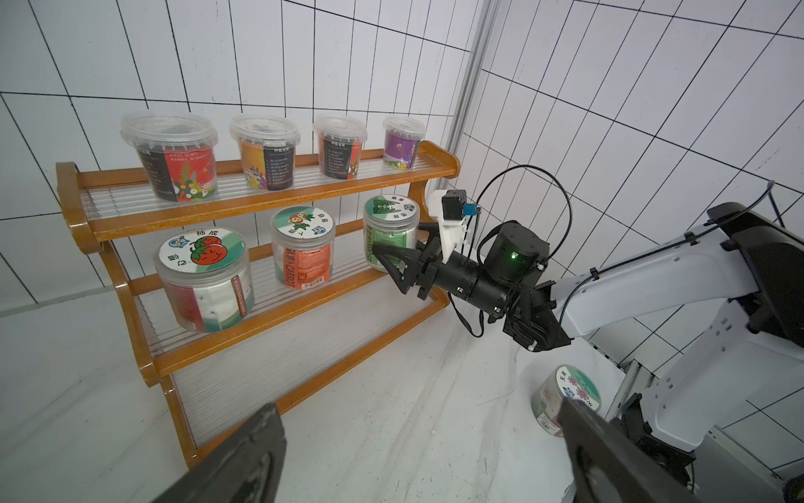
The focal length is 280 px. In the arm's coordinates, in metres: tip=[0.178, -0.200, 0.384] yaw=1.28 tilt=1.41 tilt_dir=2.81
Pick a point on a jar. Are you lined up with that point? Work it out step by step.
Jar: pixel (302, 226)
Where the gripper would land, going straight down: below the picture
Gap right in the picture ≈ -0.120 m
Gap up in the picture ≈ 0.271 m
Picture right, in the arm's axes = (cos(yaw), sin(yaw)) = (cos(1.28), sin(1.28)) = (0.287, 0.958)
Picture up, in the arm's axes = (-sin(yaw), cos(yaw)) = (-0.958, 0.287)
Move = gap right · picture right + gap up · picture up = -0.120 · (0.287, 0.958) + 0.271 · (-0.958, 0.287) = (-0.294, -0.037) m
Target = tip + move = (0.178, -0.200) + (-0.294, -0.037) = (-0.116, -0.237) m
Distance to move = √((-0.294)² + (-0.037)²) = 0.296 m
Lined up (within 0.02 m)? 0.296 ≥ 0.02, so no
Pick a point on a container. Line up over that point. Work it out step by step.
Container: pixel (174, 140)
Where the gripper would land, going straight down: below the picture
Gap right in the picture ≈ -0.209 m
Gap up in the picture ≈ 0.203 m
Picture right, in the arm's axes = (cos(yaw), sin(yaw)) = (cos(1.28), sin(1.28)) = (0.287, 0.958)
Picture up, in the arm's axes = (-sin(yaw), cos(yaw)) = (-0.958, 0.287)
Move = gap right · picture right + gap up · picture up = -0.209 · (0.287, 0.958) + 0.203 · (-0.958, 0.287) = (-0.254, -0.142) m
Target = tip + move = (0.178, -0.200) + (-0.254, -0.142) = (-0.076, -0.342) m
Distance to move = √((-0.254)² + (-0.142)²) = 0.291 m
Lined up to begin with (within 0.02 m)? 0.291 ≥ 0.02, so no
